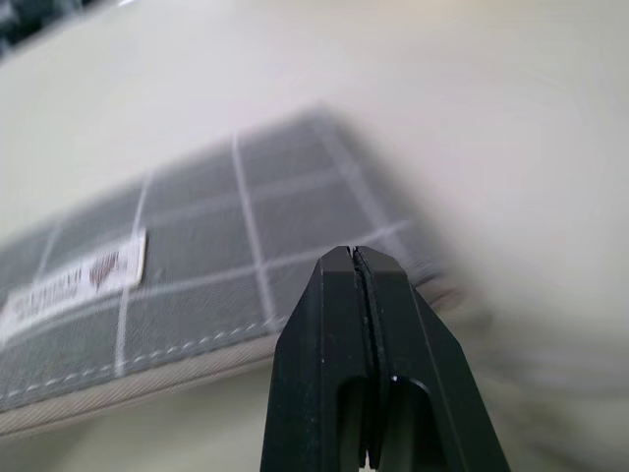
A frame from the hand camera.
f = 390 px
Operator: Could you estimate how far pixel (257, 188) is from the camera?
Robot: 14.9 centimeters.
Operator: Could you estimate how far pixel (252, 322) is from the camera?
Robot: 10.3 centimeters.
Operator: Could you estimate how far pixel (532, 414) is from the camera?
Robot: 9.7 centimeters.
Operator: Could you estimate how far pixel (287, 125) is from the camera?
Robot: 18.5 centimeters.
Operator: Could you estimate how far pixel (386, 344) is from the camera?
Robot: 6.2 centimeters.
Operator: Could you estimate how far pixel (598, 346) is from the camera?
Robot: 10.3 centimeters.
